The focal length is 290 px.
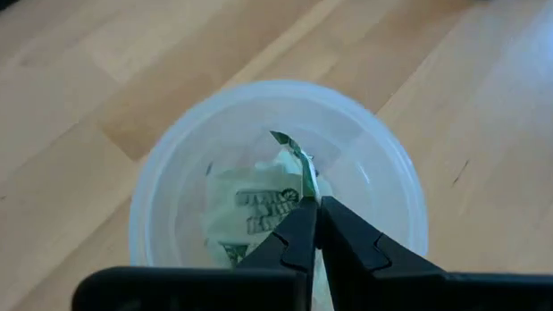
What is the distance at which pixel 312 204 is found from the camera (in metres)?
0.098

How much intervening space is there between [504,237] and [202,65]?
0.825ft

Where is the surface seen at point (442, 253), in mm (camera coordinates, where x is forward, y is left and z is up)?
(195, -114, -67)

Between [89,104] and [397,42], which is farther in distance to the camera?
[397,42]

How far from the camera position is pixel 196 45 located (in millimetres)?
216

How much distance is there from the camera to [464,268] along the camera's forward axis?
0.636 ft

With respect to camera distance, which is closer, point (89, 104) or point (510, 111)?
point (89, 104)

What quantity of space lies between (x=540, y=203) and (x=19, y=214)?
1.169ft

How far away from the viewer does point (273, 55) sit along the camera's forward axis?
8.68 inches

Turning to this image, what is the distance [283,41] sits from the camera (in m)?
0.225

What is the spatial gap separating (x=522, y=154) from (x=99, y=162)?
1.015 feet

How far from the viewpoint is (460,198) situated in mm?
207

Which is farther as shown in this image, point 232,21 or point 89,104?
point 232,21

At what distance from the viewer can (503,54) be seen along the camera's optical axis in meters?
0.245

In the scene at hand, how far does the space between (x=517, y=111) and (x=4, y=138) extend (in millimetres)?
374

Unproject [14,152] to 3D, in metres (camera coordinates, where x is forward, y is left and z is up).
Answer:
(0.183, 0.165, 0.002)

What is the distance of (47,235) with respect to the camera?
0.565 feet

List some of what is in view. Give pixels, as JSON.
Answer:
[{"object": "green-and-white sweetener packet", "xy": [292, 160]}, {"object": "clear plastic cup", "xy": [172, 191]}]
